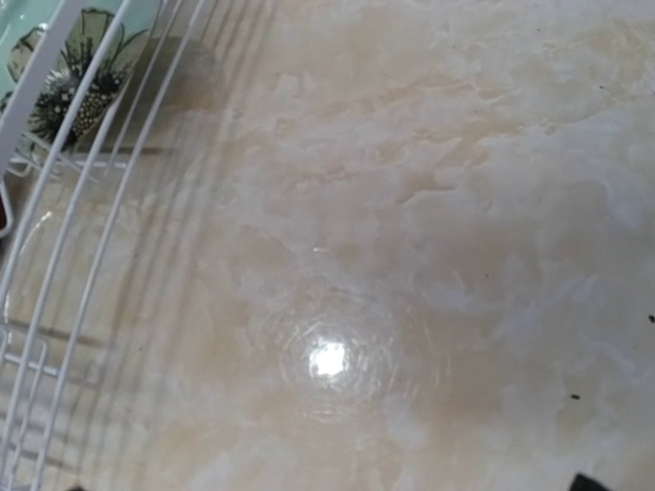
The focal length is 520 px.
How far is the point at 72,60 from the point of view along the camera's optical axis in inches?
8.61

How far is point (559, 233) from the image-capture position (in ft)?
0.722

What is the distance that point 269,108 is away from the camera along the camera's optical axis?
0.281 meters

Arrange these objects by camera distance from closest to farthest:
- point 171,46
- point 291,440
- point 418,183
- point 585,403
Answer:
point 585,403 → point 291,440 → point 418,183 → point 171,46

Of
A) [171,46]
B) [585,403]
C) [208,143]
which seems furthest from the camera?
[171,46]

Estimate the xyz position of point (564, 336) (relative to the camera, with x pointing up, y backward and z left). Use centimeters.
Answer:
(-3.8, -20.5, -10.1)

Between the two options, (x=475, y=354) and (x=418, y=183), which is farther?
(x=418, y=183)

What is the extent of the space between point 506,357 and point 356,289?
71 millimetres

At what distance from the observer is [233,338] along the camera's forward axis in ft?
0.785

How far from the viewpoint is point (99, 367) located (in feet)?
0.821

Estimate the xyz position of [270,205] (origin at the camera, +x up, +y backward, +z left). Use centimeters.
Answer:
(2.0, -26.0, 2.6)

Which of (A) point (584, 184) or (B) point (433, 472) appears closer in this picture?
(B) point (433, 472)

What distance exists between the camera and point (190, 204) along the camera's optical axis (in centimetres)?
27.1

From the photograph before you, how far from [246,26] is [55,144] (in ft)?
0.514

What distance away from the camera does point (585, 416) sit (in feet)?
0.628

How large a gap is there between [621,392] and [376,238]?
0.412 feet

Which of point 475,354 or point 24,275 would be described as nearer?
point 475,354

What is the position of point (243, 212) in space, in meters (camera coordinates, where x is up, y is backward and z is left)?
(0.017, -0.262, 0.040)

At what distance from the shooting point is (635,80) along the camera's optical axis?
0.236 metres

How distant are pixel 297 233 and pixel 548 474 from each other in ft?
0.504

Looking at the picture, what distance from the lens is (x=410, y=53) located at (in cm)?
27.3

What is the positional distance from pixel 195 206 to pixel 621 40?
24.5 cm

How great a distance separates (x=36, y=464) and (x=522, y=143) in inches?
11.56
